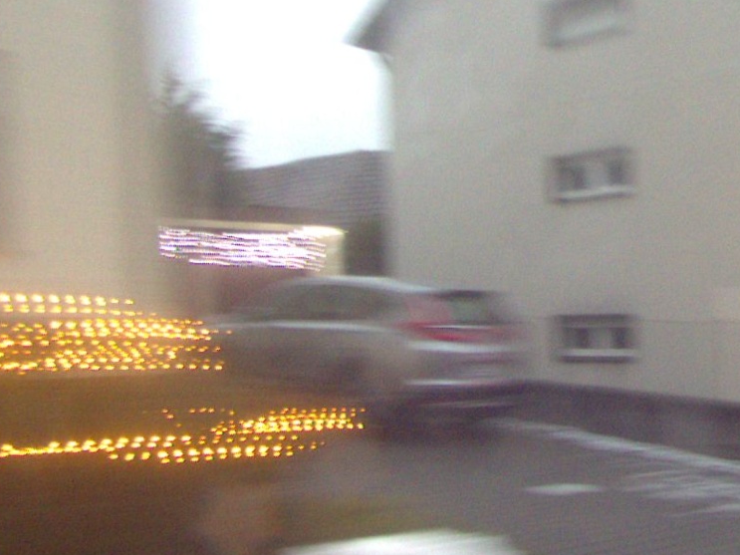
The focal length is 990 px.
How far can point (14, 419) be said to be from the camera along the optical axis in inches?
152

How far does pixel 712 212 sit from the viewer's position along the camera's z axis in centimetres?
1532

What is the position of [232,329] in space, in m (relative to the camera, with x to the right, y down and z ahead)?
(-1.54, 0.60, 12.19)

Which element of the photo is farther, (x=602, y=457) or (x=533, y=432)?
(x=533, y=432)

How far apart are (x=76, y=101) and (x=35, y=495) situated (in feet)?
12.0

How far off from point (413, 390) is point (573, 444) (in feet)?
5.73

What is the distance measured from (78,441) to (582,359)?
1450 centimetres

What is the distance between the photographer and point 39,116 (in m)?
7.06

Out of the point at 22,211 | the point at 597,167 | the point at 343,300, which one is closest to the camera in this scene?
the point at 22,211

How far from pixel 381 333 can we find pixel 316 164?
37818 millimetres

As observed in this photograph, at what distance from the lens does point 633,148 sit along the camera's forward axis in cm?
1658

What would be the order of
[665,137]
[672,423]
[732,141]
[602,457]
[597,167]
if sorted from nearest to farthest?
[602,457], [672,423], [732,141], [665,137], [597,167]

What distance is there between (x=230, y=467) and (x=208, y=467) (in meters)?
0.77

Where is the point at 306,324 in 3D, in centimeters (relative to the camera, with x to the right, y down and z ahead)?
(-65, 51, 1117)

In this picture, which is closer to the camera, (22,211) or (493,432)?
(22,211)

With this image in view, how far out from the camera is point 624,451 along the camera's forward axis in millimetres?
9762

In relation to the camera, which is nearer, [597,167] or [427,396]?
[427,396]

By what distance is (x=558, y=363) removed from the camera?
18.0 metres

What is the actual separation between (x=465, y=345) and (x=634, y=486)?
274cm

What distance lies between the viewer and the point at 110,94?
7.31 meters

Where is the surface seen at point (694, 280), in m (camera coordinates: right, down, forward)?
(5.31, 0.02, 15.61)

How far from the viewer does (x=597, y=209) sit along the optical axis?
56.8ft

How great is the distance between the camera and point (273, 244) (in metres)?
15.4
